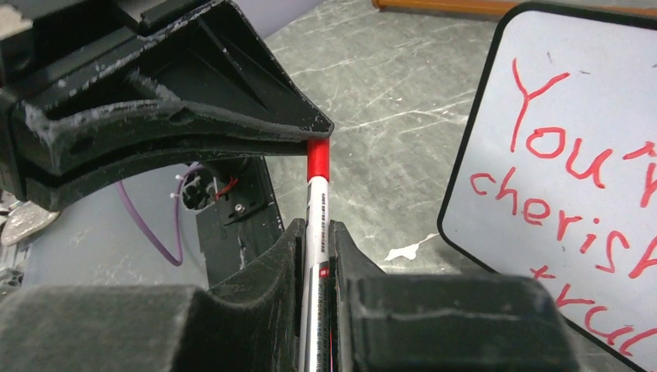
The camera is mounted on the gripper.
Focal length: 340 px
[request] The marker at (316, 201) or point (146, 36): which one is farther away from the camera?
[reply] The marker at (316, 201).
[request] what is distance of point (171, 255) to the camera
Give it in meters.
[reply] 0.482 meters.
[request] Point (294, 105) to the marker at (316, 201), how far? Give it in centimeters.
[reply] 5.2 centimeters.
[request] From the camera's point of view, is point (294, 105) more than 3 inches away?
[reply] Yes.
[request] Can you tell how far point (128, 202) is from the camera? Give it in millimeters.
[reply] 569 millimeters.
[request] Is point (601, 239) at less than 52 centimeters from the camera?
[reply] Yes.
